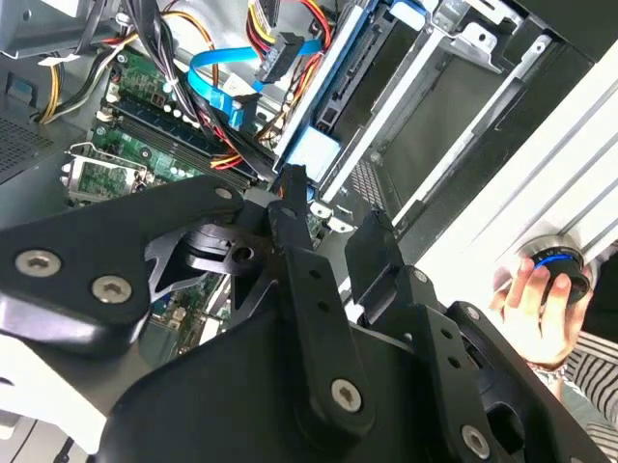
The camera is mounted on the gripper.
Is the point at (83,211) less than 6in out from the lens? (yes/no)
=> Yes
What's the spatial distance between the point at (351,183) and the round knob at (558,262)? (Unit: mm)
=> 269mm
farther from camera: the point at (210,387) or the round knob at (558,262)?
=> The round knob at (558,262)
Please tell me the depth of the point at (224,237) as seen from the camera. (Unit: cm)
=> 11.2cm
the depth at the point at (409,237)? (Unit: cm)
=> 22.3cm
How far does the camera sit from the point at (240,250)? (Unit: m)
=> 0.111m
